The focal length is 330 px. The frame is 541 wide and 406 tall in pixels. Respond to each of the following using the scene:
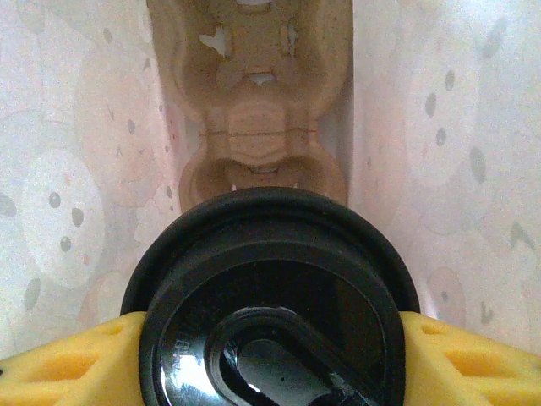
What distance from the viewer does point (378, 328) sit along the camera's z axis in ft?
0.268

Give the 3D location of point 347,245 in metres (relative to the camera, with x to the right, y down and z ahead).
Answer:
(0.020, 0.010, 0.087)

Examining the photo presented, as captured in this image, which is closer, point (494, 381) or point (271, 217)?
point (494, 381)

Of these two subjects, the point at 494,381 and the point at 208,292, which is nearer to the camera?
the point at 494,381

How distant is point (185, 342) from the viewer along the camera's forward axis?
8.1cm

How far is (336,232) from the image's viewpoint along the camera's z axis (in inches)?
3.55

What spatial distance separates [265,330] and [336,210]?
3.6cm

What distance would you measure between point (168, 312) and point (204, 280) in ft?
0.039

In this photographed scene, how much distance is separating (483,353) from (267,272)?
0.163ft

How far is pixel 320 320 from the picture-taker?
8.2 cm

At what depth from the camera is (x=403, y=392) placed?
0.280 feet

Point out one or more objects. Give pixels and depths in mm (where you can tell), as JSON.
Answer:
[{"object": "black-lidded coffee cup", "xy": [270, 279], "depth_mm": 80}, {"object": "brown pulp carrier", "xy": [254, 110]}]

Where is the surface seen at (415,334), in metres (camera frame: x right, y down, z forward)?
(0.034, 0.030, 0.078)

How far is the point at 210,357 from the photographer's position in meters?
0.081

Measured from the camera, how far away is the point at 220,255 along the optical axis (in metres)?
0.077

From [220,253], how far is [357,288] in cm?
3.4

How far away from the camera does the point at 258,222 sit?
0.087m
